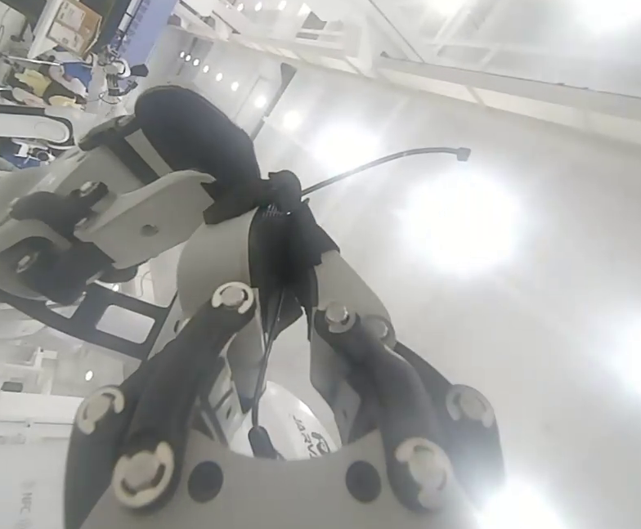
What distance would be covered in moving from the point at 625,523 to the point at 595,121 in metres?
2.605

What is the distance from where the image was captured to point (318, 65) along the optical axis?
5822mm

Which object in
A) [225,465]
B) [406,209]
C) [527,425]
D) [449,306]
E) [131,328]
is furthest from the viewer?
[406,209]

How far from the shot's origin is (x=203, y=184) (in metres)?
0.135

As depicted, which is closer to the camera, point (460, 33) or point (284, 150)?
point (460, 33)

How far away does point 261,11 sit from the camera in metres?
5.854

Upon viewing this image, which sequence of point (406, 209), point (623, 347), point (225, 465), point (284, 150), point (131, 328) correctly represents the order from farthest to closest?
point (284, 150) > point (406, 209) > point (623, 347) > point (131, 328) > point (225, 465)

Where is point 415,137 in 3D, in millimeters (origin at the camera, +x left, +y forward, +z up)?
(-1142, 4388, 1578)

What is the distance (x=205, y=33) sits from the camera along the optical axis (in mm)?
6159

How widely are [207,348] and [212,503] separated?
0.030 m

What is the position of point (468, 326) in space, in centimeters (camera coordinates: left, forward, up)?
(-132.2, 352.5, -52.4)

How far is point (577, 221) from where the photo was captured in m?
2.926

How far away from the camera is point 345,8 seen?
188.09 inches

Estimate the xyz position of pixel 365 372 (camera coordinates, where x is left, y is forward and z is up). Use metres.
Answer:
(-0.009, 0.085, -0.023)

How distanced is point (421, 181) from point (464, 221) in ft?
2.613

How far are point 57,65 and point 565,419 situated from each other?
5.113m

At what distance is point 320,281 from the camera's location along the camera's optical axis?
0.352ft

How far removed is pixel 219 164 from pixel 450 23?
5.051 metres

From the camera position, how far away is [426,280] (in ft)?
13.101

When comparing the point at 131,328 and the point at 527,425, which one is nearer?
the point at 131,328

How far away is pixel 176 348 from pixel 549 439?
3.468 metres

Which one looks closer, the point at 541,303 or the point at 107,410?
the point at 107,410

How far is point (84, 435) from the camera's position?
0.068 metres
